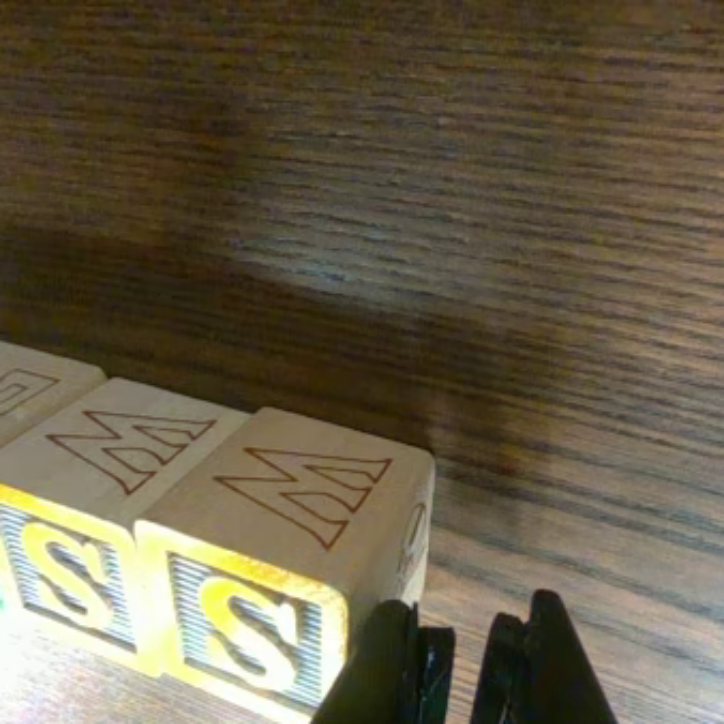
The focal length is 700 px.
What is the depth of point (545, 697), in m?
0.06
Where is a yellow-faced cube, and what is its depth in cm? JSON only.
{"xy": [65, 491], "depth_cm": 9.3}
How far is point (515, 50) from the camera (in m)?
0.08
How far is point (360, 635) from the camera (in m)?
0.08
